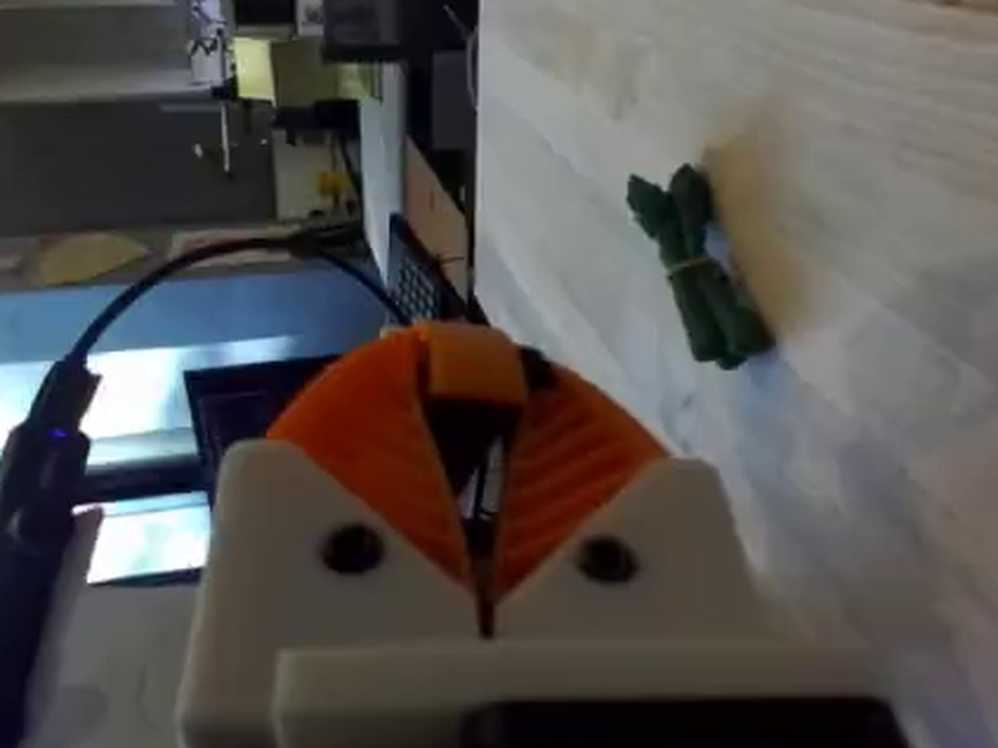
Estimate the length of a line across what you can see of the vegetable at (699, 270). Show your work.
True size ≈ 8.7 cm
Edges: (665, 184), (737, 364)
Apparent size = √((737 - 665)² + (364 - 184)²) = 194 px
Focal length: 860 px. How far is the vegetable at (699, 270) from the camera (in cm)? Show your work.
Depth = focal length × true size / apparent size = 860 × 8.7 / 194 = 38.6 cm
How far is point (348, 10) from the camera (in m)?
1.791
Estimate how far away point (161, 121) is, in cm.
483.1
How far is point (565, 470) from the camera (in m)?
0.168
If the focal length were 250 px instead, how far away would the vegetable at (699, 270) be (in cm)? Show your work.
Depth = focal length × true size / apparent size = 250 × 8.7 / 194 = 11.2 cm
